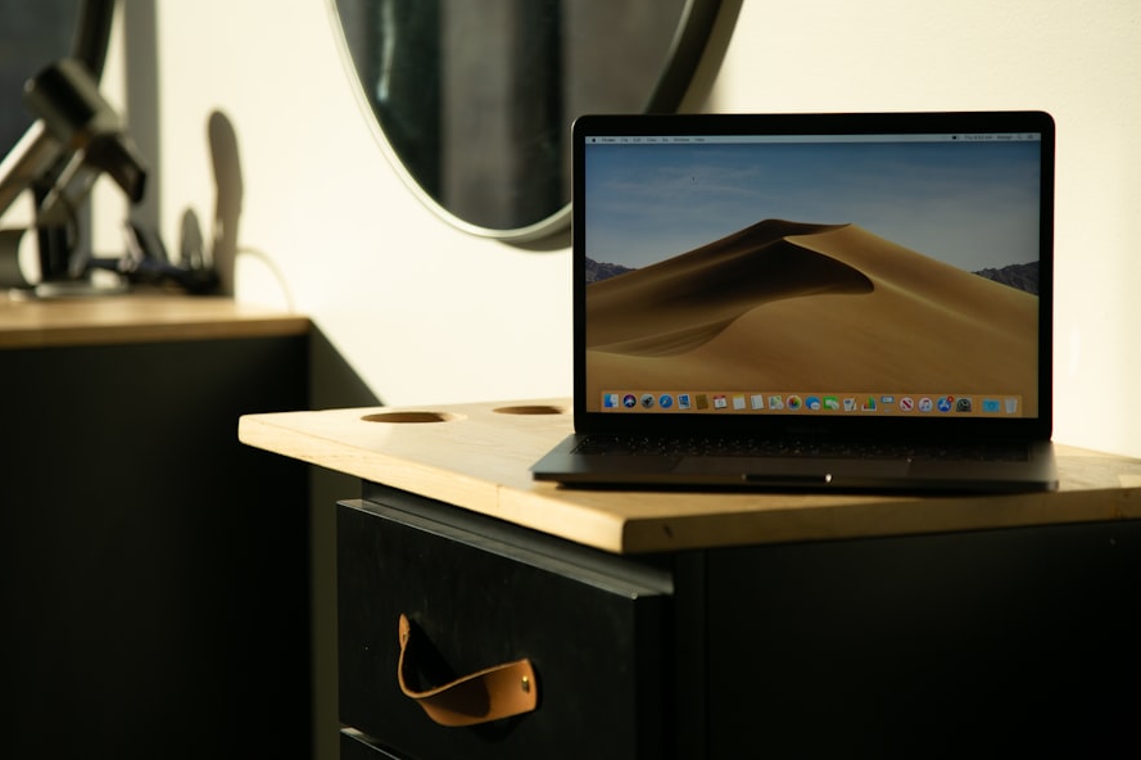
width of the laptop at column 813, row 301? 0.30 m
From where this photo was taken, how far away is the laptop keyboard? 1.44 m
I'm curious how long the laptop keyboard is. 0.28 m
